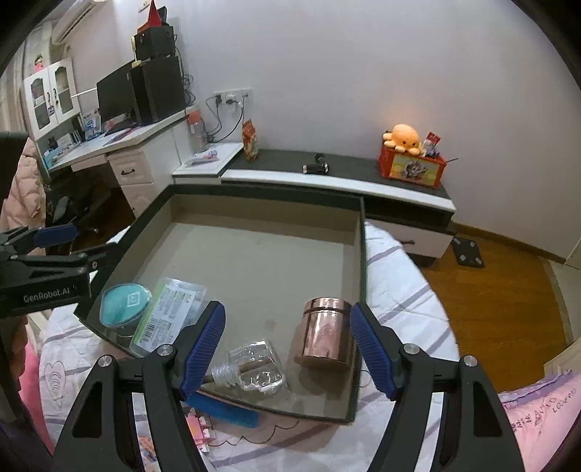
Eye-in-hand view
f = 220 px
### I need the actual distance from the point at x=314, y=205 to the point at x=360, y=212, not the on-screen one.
Estimated: 2.3 inches.

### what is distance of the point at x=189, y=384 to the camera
Maybe 2.5 inches.

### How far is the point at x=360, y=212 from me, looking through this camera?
9.9 inches or so.

